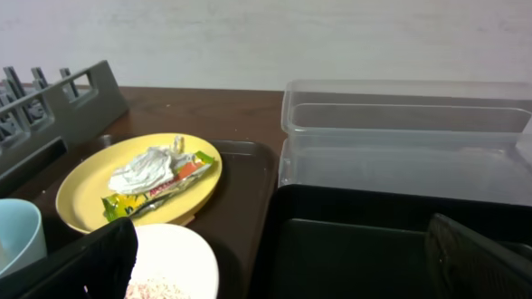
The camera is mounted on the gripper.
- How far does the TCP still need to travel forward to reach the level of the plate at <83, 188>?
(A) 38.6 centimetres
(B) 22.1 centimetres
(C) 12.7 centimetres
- (B)
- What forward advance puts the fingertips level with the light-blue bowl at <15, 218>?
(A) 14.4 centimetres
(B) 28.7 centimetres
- (A)
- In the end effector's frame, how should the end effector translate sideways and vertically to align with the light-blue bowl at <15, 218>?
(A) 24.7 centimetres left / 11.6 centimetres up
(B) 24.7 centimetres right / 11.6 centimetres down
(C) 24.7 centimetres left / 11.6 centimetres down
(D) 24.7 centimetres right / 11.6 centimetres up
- (C)
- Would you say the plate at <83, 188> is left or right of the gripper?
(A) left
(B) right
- (A)
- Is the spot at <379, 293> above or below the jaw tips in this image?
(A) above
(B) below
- (B)
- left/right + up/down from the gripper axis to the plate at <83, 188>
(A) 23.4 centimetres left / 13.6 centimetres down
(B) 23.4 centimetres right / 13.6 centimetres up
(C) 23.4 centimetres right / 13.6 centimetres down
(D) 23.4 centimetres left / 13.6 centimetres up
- (A)
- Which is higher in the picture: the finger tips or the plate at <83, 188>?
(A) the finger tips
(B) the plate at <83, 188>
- (B)
